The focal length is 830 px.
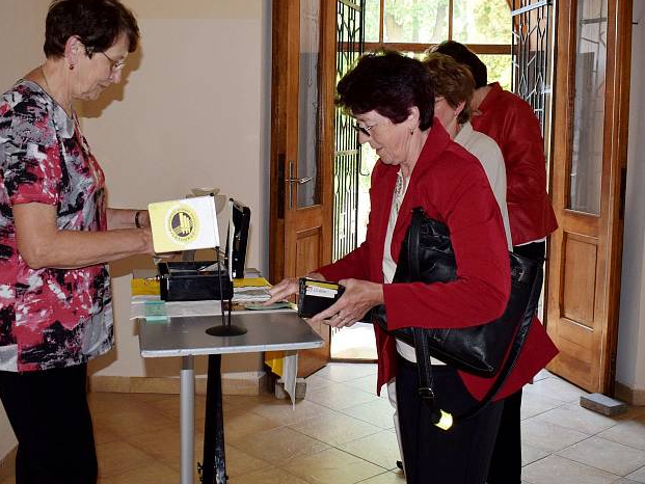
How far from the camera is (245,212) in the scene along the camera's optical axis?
221 centimetres

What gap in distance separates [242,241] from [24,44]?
1801 mm

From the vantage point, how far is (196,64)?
4317 mm

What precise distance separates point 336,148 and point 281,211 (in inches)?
43.0

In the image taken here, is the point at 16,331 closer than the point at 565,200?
Yes

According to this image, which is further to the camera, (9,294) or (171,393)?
(171,393)

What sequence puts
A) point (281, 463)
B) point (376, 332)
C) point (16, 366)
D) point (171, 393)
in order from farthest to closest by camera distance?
1. point (171, 393)
2. point (281, 463)
3. point (376, 332)
4. point (16, 366)

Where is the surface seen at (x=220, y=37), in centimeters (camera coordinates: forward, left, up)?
(430, 53, 107)

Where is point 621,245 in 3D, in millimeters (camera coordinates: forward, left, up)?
(4373, -1565, -19)

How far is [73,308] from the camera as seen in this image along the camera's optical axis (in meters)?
1.88

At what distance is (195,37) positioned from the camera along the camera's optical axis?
4297mm

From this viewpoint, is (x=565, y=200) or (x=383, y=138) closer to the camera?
(x=383, y=138)

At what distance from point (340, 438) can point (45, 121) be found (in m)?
2.52

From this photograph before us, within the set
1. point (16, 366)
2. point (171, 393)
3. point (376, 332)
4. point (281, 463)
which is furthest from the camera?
point (171, 393)

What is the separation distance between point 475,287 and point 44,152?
0.96 m

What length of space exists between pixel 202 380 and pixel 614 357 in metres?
2.21

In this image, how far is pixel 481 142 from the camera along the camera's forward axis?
263 cm

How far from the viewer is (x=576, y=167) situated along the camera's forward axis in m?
4.73

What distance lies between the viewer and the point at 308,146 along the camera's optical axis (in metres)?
4.72

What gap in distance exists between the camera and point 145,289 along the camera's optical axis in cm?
258

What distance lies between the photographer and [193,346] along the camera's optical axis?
1992 mm

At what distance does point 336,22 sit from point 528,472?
2675mm

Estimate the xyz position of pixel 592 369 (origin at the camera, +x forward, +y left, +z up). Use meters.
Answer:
(4.52, -1.46, -0.69)
